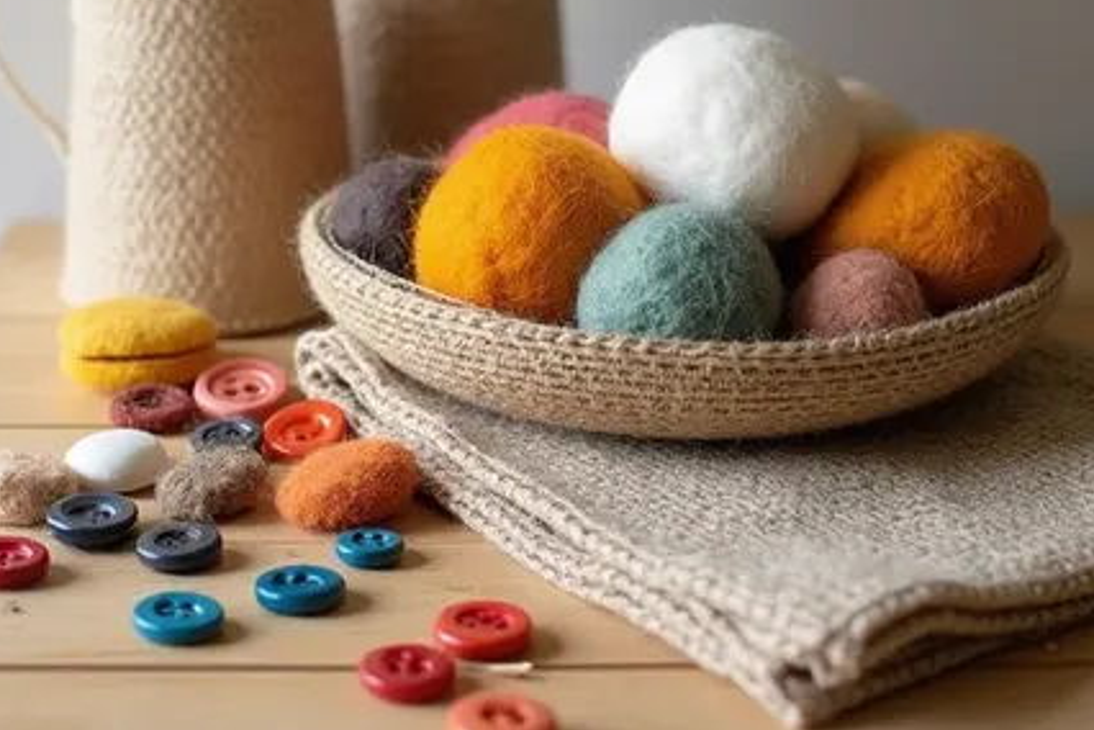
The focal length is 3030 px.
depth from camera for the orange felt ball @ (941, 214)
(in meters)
Its depth is about 0.988 meters.
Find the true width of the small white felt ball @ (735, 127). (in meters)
Somewhere near 0.080 meters.
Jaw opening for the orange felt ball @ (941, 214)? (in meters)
Roughly 0.073 meters.
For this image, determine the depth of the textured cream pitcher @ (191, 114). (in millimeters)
I'd estimate 1124 millimeters.
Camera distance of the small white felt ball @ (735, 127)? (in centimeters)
Approximately 99.2 centimeters.
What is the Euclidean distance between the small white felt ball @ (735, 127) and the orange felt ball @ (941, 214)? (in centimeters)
I get 7.3 centimeters.
